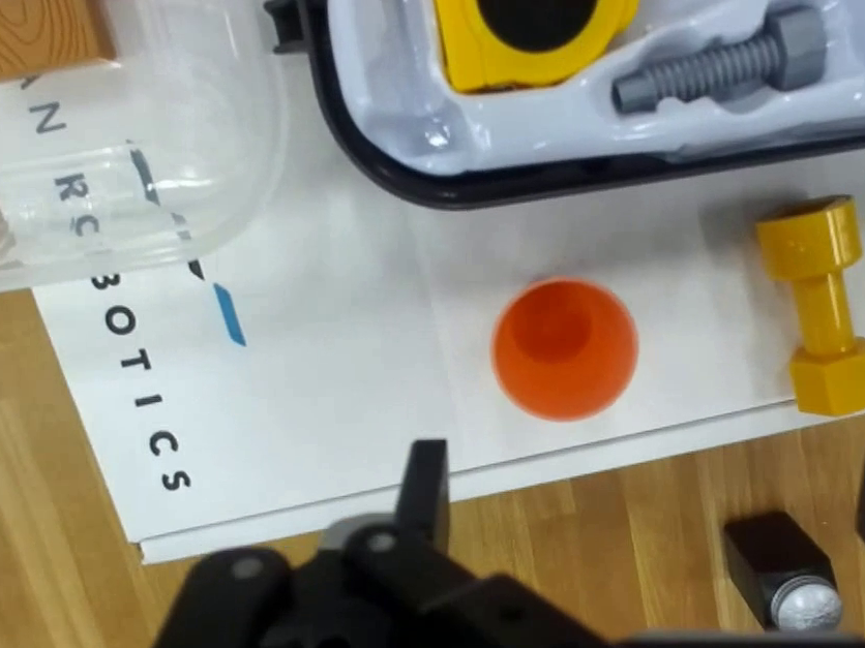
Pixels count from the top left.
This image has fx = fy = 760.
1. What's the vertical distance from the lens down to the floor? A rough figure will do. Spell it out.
Thirty-seven centimetres
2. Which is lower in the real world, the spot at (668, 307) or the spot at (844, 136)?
The spot at (668, 307)
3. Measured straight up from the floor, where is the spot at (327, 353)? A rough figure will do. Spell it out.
Eleven centimetres
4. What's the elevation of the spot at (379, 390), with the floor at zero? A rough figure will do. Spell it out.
Eleven centimetres
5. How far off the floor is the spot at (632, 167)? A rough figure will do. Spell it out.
Fifteen centimetres
